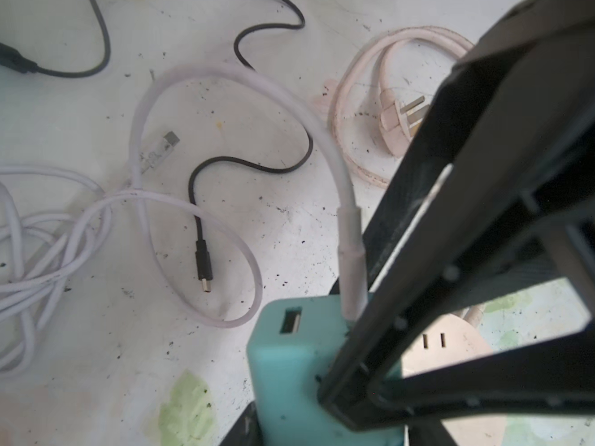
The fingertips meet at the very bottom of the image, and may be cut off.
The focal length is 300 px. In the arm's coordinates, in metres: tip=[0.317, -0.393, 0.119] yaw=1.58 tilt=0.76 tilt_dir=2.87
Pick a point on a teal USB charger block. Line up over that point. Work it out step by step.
Teal USB charger block: pixel (292, 383)
Going straight down, the gripper lands at: (336, 420)
Offset right in the picture ≈ -0.016 m
Offset up in the picture ≈ 0.013 m
Picture right, in the arm's axes = (cos(yaw), sin(yaw)) = (cos(1.58), sin(1.58)) = (-0.009, 1.000)
Picture up, in the arm's axes = (-sin(yaw), cos(yaw)) = (-1.000, -0.009)
Move = offset right * picture right + offset up * picture up = -0.016 * (-0.009, 1.000) + 0.013 * (-1.000, -0.009) = (-0.013, -0.016) m
Target = tip + move = (0.317, -0.393) + (-0.013, -0.016) = (0.304, -0.409) m
Length of the move = sqrt((-0.013)^2 + (-0.016)^2) = 0.021 m
Lined up before moving (within 0.02 m)? 0.021 >= 0.02, so no
